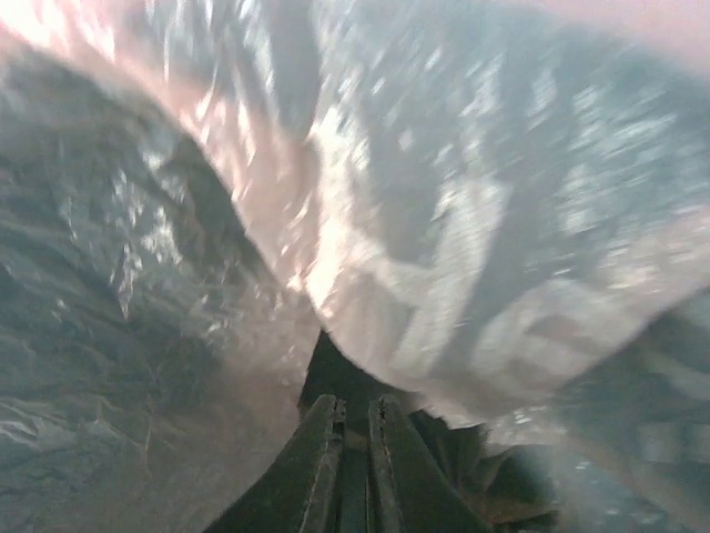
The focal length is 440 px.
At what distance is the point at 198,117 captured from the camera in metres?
0.09

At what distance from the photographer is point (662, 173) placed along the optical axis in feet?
0.26

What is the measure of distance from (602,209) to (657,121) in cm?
1.7

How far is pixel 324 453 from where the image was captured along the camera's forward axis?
7.2cm

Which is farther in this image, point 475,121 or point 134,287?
point 134,287

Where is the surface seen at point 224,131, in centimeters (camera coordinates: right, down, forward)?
(-2.6, -2.7, 8.7)

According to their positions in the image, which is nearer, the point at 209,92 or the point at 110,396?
the point at 209,92

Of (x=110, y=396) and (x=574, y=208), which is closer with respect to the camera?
(x=574, y=208)

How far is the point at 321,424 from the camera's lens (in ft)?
0.26

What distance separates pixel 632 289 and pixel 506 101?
46 millimetres

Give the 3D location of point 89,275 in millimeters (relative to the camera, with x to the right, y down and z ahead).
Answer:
(-72, 3, 117)

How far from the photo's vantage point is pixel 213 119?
8.6 cm

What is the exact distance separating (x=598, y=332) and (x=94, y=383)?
0.406 feet

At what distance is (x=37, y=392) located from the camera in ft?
0.33

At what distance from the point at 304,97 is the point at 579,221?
0.196 ft

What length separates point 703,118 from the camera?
7.4cm

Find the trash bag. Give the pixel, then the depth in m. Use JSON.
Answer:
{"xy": [466, 221], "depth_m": 0.090}

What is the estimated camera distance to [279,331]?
16.2cm
